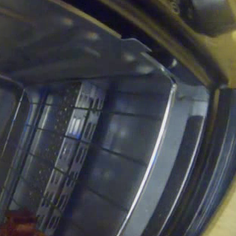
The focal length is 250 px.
Q1. What distance separates the spot at pixel (x=44, y=213) from the toaster oven near (x=11, y=93)? Measure in meters. Roughly is fine.
A1. 0.16 m

Q2. How far into the scene is the toaster oven near (x=11, y=93), counting from the camera? Measure in meters. Roughly is fine.
A2. 0.25 m

Q3. distance from camera to the spot at pixel (x=64, y=210)? Measure in meters. Roughly is fine.
A3. 0.17 m

Q4. I need to know which of the spot at pixel (x=53, y=190) and the spot at pixel (x=103, y=16) is farther from the camera.
A4. The spot at pixel (x=53, y=190)

Q5. From this vantage point, how far off is the spot at pixel (x=201, y=104)? Measure in meters. Roughly is fine.
A5. 0.13 m

